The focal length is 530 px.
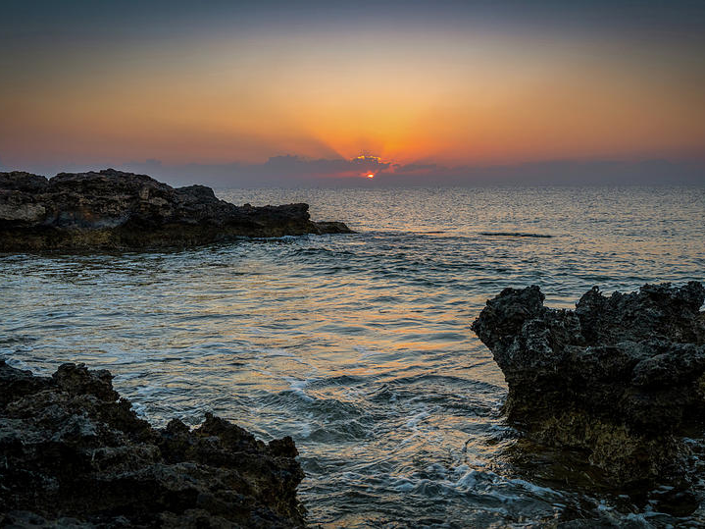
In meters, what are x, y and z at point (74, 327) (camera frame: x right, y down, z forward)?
(-6.26, 1.42, 12.10)

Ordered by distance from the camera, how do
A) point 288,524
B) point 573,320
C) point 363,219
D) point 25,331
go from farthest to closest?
1. point 363,219
2. point 25,331
3. point 573,320
4. point 288,524

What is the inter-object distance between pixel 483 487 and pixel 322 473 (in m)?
1.71

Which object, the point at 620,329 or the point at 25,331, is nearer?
the point at 620,329

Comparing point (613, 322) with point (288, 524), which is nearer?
point (288, 524)

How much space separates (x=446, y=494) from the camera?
5.23 meters

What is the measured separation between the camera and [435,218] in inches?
2341

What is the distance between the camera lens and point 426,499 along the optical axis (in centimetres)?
516

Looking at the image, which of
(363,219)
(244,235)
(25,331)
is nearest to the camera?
(25,331)

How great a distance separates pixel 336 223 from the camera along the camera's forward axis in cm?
4115

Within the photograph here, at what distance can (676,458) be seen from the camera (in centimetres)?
546

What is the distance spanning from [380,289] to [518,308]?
10.7 m

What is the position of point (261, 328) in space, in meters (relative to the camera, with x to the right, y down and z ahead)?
(-2.12, 1.49, 12.38)

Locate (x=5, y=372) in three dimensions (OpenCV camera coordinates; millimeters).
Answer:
(-3336, 1039, 5187)

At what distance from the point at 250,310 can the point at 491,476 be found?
981 centimetres

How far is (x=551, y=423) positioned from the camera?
6303 millimetres

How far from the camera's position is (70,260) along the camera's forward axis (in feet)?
80.0

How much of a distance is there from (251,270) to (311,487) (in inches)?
683

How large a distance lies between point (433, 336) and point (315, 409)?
16.1ft

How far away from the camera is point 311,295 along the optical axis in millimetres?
16670

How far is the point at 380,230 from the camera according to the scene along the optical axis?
145ft

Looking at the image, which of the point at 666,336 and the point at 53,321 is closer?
the point at 666,336

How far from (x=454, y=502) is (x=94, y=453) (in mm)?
3238
